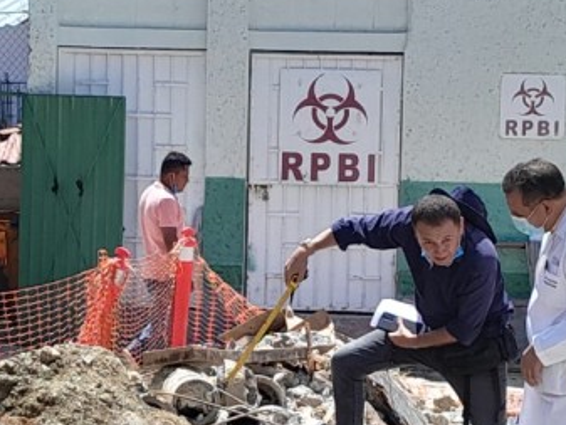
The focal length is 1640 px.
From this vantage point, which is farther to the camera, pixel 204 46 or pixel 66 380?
pixel 204 46

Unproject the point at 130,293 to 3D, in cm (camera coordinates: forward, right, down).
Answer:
(1372, -128, 68)

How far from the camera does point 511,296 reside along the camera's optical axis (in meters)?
15.9

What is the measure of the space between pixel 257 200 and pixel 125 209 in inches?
52.2

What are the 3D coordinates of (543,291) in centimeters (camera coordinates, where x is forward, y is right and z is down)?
(690, 109, 33)

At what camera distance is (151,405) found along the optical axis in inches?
326

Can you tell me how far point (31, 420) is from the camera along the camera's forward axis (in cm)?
707

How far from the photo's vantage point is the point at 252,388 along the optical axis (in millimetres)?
9695

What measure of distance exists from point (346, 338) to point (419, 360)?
768cm

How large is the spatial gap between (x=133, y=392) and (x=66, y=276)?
8.47 metres

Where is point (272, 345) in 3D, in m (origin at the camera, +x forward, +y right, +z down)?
(11.05, -0.07, 0.90)

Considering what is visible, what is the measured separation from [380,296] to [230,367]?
21.8ft

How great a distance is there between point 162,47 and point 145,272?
5194 millimetres

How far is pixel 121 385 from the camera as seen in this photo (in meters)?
7.97

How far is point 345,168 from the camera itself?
16238 millimetres

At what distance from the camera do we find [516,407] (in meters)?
12.7

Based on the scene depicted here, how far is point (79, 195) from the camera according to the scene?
16.2 meters

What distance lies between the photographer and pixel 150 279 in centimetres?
1163

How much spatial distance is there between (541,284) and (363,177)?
935 cm
